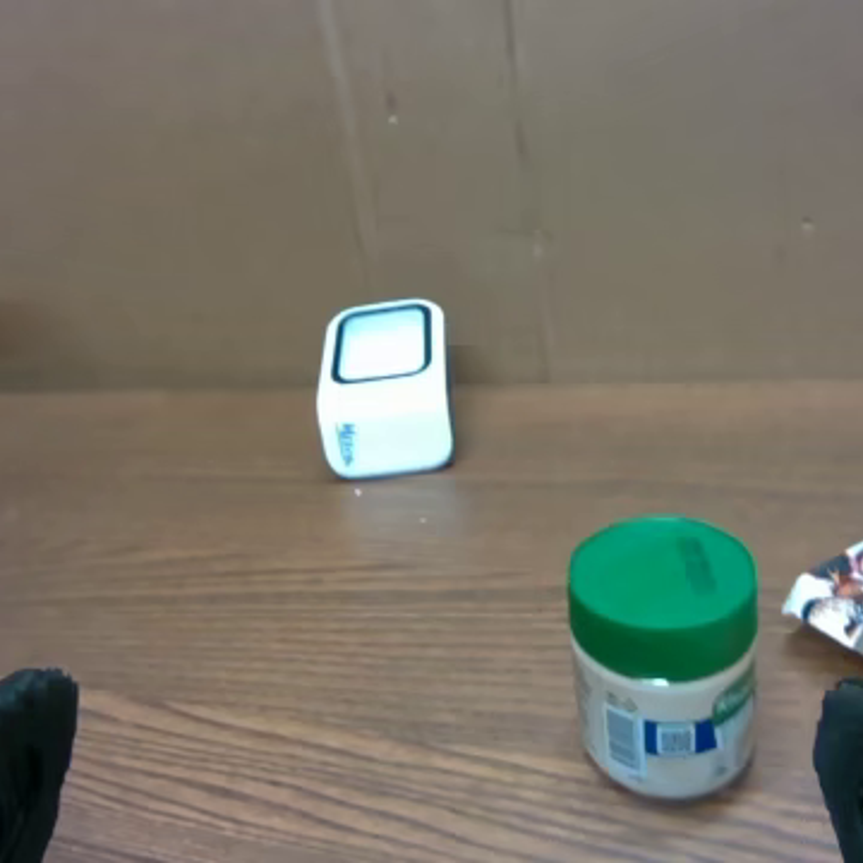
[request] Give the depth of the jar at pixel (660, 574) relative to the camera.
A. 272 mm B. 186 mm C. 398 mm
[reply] A
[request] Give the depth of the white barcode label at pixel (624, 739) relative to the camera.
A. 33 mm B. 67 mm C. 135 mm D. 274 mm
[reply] D
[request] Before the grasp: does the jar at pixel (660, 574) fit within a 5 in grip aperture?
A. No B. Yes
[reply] B
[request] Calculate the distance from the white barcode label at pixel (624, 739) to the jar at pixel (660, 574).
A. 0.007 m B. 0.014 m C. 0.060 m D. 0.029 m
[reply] C
